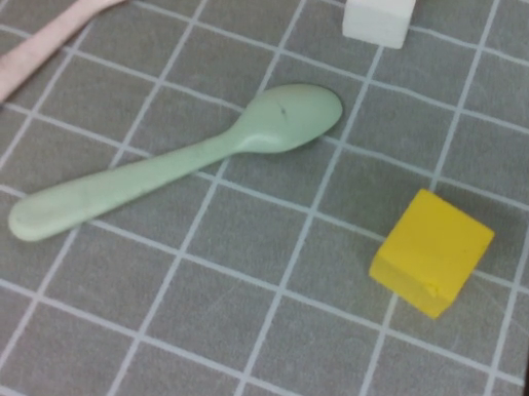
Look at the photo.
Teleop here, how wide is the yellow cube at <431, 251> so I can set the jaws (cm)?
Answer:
approx. 3.4 cm
